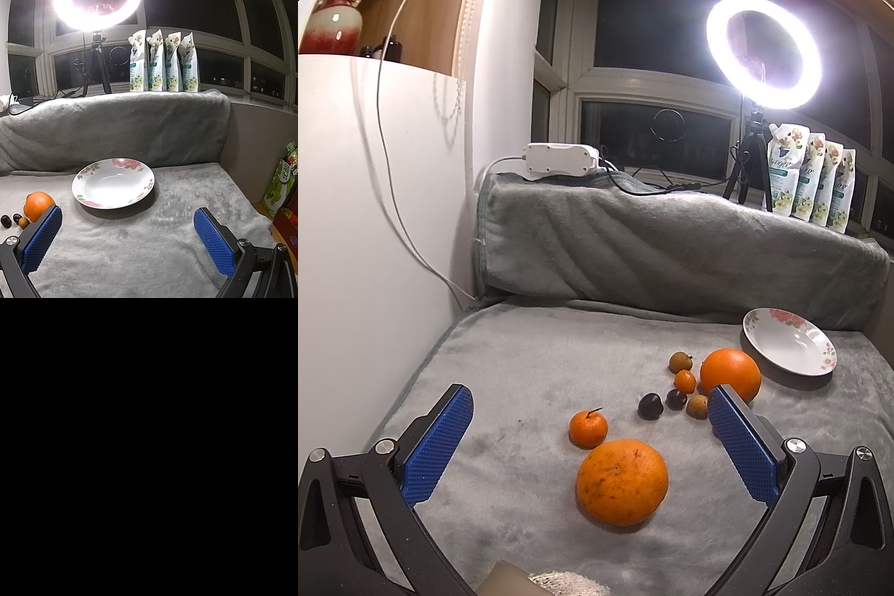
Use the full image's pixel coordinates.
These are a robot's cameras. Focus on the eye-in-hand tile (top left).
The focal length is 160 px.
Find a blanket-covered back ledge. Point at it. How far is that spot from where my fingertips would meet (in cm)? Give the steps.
Where the fingertips would meet: pixel (128, 206), depth ≈ 12.9 cm
Blanket-covered back ledge: pixel (100, 128), depth ≈ 36.5 cm
Forward = object depth − fingertip depth = 36.5 − 12.9 = 23.6 cm
Right of the fingertips ≈ -6.4 cm
Down from the fingertips ≈ -11.6 cm
Total distance = √(forward² + right² + down²) = √(23.6² + (-6.4)² + (-11.6)²) = 27.1 cm
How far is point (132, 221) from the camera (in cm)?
27.4
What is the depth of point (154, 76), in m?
0.479
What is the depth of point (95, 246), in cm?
22.8
